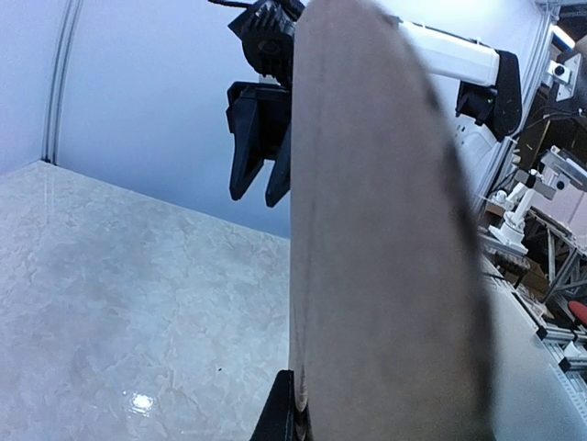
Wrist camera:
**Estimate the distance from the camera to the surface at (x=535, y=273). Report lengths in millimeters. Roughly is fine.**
Maybe 2801 millimeters.

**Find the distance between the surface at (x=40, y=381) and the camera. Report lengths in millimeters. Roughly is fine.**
Close to 214 millimeters.

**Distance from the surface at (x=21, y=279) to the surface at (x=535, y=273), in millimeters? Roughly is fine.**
I get 3892 millimeters.

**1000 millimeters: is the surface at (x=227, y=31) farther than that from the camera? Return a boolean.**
False

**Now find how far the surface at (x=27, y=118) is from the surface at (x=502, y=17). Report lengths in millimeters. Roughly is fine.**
Approximately 1060 millimeters.

